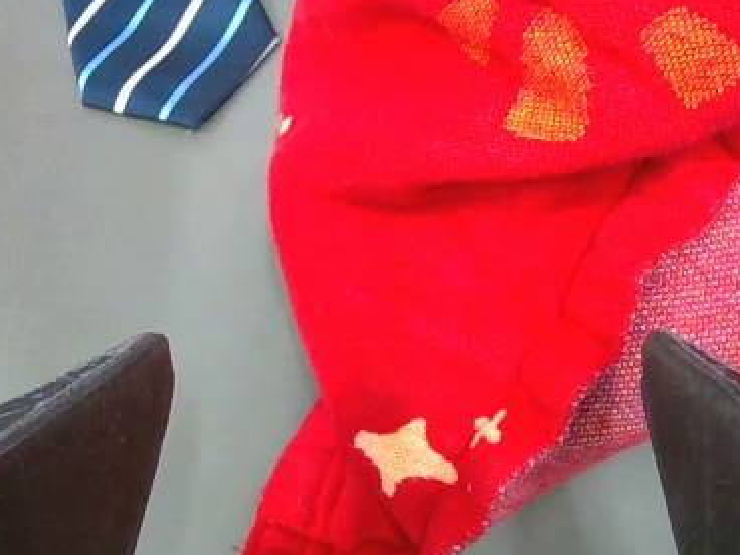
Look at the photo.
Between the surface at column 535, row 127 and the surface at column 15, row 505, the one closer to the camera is the surface at column 15, row 505.
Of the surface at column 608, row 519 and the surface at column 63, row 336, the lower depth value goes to the surface at column 608, row 519.
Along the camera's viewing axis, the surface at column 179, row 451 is 8.7 inches out.
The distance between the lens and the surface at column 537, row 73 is 5.9 inches.
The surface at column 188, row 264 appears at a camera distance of 9.8 inches.
